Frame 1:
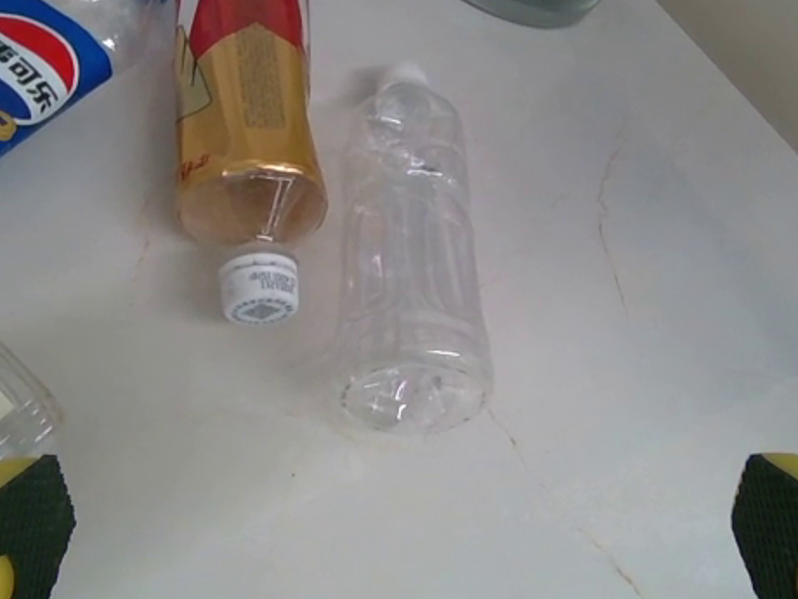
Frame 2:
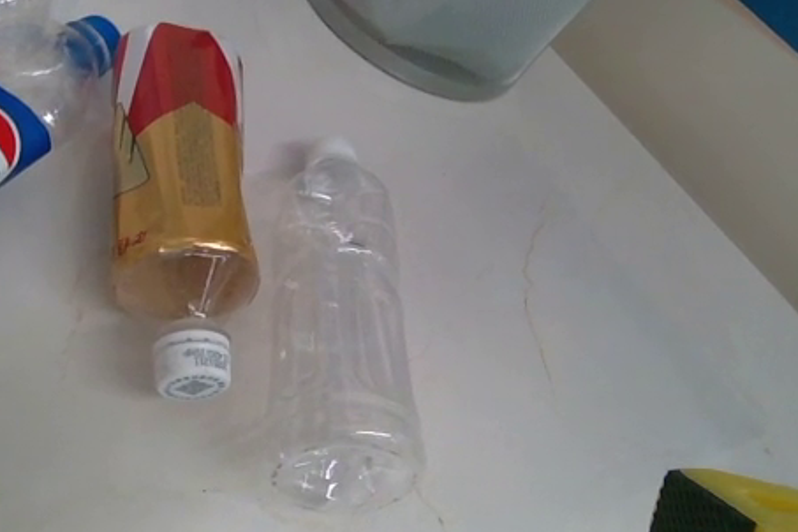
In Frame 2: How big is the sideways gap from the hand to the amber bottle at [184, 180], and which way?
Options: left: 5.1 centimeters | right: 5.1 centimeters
left: 5.1 centimeters
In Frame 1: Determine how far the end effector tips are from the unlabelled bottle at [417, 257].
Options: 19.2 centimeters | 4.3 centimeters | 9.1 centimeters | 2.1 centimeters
19.2 centimeters
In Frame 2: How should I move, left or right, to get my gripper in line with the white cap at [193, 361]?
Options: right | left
left
